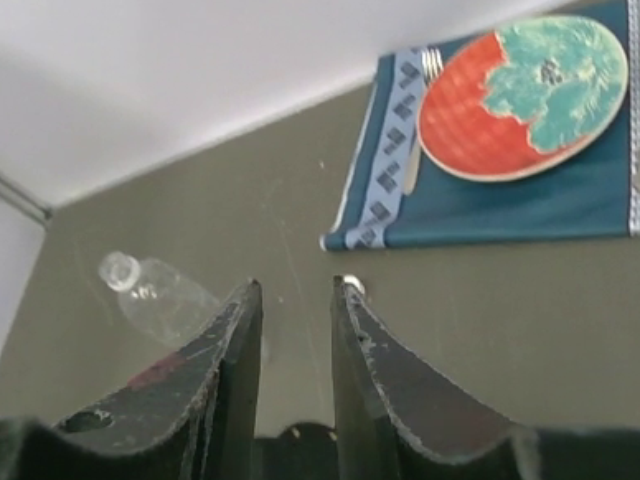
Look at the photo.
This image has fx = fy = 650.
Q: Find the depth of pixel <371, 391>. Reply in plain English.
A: The z-distance from the camera to pixel <371, 391> is 8.7 cm.
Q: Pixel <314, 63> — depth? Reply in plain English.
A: The picture puts pixel <314, 63> at a depth of 87.8 cm.
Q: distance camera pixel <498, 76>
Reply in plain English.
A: Measured from the camera, pixel <498, 76> is 71.3 cm away.
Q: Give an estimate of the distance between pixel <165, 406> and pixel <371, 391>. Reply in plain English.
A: From pixel <165, 406> to pixel <371, 391> it is 2.7 cm.
